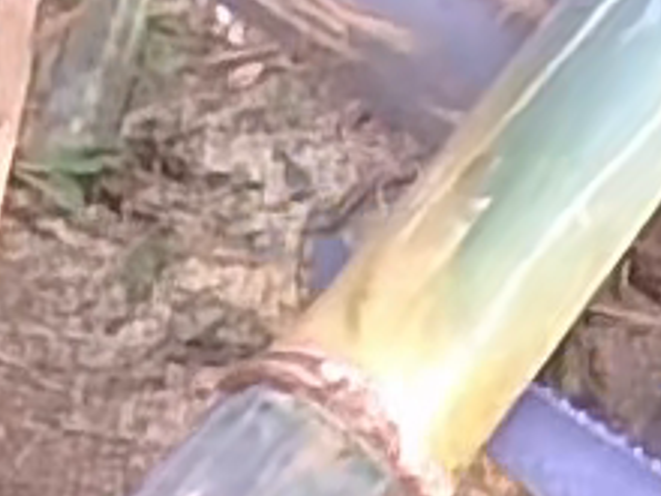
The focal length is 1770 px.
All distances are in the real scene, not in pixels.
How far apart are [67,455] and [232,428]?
213 millimetres

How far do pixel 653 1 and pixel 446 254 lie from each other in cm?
13.6

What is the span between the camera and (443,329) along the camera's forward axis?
570 millimetres

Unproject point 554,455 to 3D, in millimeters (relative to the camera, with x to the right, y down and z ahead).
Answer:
(80, 74, 635)

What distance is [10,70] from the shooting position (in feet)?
2.83

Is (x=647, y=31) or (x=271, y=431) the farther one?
(x=647, y=31)

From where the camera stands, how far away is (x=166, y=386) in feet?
2.51

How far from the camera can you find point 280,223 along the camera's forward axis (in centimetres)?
81.5

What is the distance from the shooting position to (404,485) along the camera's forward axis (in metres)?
0.55

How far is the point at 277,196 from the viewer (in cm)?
82.6

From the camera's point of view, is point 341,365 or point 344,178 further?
point 344,178

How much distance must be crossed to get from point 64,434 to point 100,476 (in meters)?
0.03

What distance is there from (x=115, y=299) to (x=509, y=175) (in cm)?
25.1

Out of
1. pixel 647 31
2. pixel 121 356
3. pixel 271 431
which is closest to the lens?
pixel 271 431

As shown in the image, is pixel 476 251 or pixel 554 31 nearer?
pixel 476 251

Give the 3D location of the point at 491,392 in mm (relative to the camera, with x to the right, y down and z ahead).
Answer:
(53, 48, 588)

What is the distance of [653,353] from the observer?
0.78 m

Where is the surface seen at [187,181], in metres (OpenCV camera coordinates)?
(-0.067, -0.031, 0.838)

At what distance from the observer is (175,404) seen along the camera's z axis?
76.1 cm

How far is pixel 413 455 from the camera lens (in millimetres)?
562

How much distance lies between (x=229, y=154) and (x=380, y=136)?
0.07m

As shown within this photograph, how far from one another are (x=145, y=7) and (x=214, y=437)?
0.40 m

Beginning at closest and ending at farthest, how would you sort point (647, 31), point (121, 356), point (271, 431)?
1. point (271, 431)
2. point (647, 31)
3. point (121, 356)
